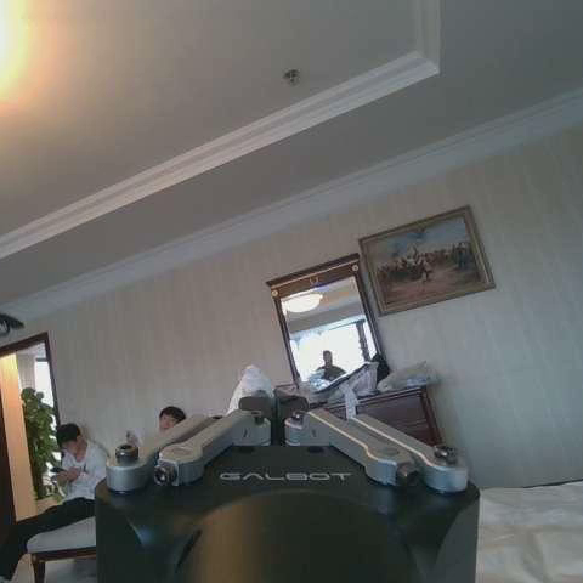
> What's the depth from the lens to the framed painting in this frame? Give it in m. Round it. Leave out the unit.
3.5
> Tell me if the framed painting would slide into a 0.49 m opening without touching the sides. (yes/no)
no
